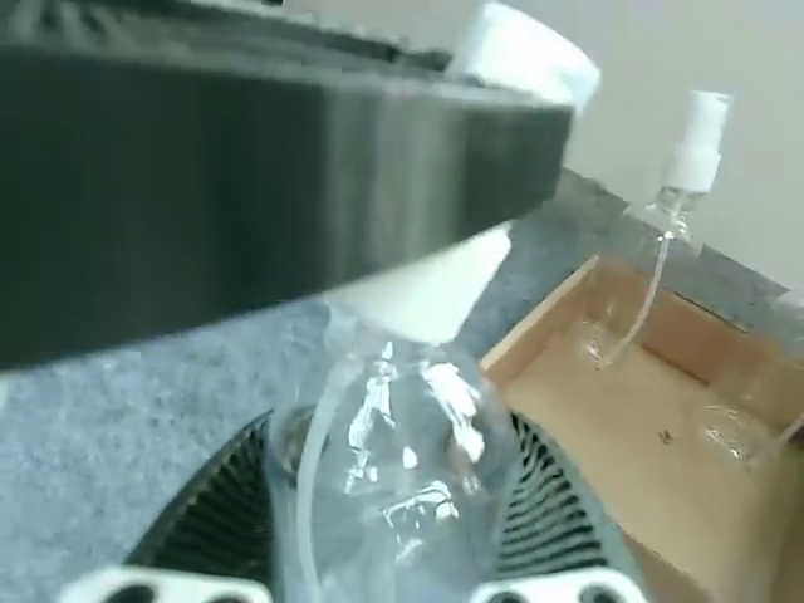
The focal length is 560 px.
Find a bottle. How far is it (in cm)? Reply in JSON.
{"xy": [648, 244], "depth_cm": 27.8}
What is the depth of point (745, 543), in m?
0.255
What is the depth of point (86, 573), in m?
0.200
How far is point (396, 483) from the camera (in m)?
0.093
